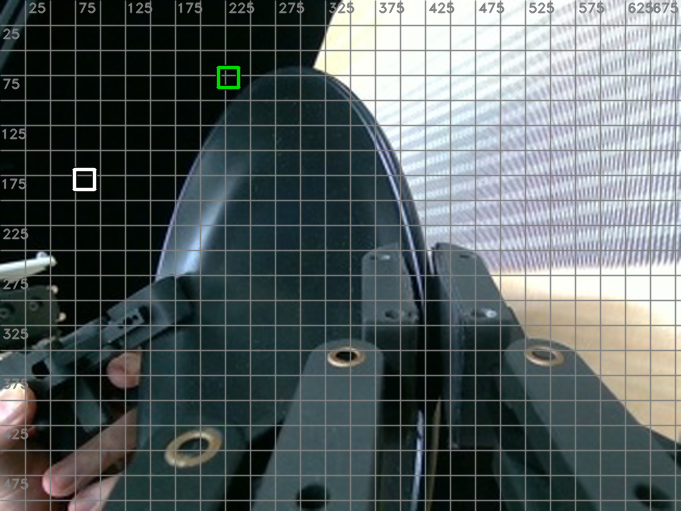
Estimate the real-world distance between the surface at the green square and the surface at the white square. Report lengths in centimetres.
41.5
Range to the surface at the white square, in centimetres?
109.2
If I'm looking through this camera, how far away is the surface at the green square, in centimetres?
118.0
